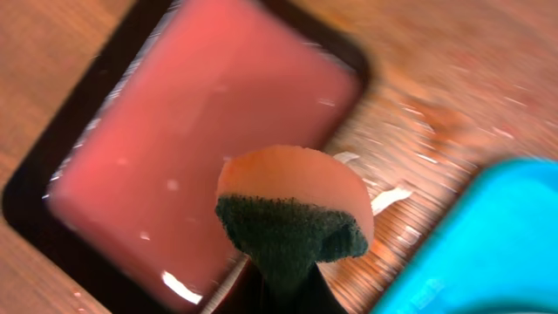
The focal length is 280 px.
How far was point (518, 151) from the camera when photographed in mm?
227

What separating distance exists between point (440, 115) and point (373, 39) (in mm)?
84

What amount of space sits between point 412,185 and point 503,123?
0.289 ft

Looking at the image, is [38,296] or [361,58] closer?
[361,58]

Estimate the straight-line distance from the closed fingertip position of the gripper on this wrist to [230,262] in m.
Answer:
0.163

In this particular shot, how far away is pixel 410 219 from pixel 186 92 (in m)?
0.219

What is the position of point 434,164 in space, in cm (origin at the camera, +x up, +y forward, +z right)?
(-0.5, 23.2, 12.8)

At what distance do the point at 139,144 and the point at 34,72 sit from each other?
5.10 inches

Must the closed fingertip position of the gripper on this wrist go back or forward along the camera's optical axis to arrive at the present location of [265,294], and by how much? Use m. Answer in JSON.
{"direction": "back", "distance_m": 0.031}

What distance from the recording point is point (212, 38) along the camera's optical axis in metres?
0.244

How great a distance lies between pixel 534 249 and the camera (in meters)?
0.223

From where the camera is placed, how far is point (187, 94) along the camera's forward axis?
24.6 centimetres

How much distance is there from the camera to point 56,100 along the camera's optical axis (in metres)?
0.264

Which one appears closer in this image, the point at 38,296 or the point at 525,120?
the point at 525,120

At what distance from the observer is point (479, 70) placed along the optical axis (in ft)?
0.754

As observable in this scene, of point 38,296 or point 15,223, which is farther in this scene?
point 38,296

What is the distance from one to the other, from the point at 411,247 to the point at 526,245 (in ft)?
0.286

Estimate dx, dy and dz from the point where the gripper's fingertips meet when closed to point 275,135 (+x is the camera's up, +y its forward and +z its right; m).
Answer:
(0.052, 0.143, -0.003)

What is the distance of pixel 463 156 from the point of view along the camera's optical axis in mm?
231

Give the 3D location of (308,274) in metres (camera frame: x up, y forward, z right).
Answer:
(-0.029, 0.070, 0.007)

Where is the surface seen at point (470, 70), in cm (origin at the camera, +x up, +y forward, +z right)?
(7.2, 23.0, 15.6)

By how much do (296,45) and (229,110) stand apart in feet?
0.257

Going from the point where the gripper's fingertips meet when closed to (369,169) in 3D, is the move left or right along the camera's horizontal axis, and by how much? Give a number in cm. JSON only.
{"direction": "right", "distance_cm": 7.6}

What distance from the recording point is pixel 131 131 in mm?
250

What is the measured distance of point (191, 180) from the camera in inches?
9.63
